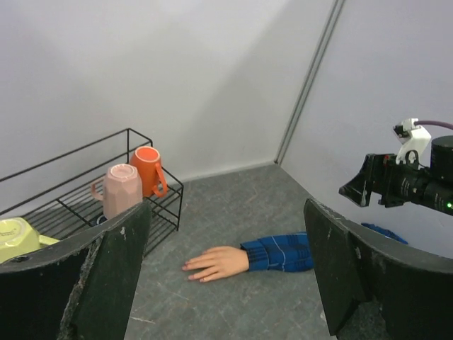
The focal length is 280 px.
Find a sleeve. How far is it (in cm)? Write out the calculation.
Pixel: (284, 253)
Edges: (274, 236), (278, 270)
Apparent size = √((278 - 274)² + (270 - 236)²) = 34 px
Real size ≈ 9.4 cm
Depth = focal length · real size / apparent size = 280 · 9.4 / 34 = 77.4 cm
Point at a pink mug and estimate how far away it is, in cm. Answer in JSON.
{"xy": [122, 185], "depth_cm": 54.9}
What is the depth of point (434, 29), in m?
0.726
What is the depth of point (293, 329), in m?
0.637
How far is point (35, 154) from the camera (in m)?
0.677
